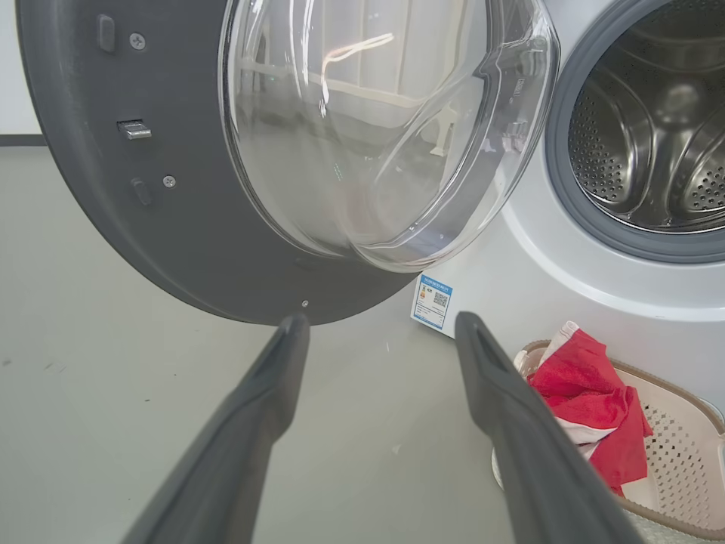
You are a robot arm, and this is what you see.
Of the point at [24, 492] and the point at [144, 88], the one farther from the camera is the point at [24, 492].
Of the point at [405, 328] and the open door at [199, 188], the one farther from the camera is the point at [405, 328].
Of the point at [60, 22] and the point at [315, 286], the one farther from the camera is the point at [315, 286].
From the lens, the point at [363, 450] is about 55.8 cm away.
From the lens, the point at [523, 292] is about 58.0 cm away.
The distance of the open door at [199, 188] from the point at [363, 450] is about 46.5 cm.
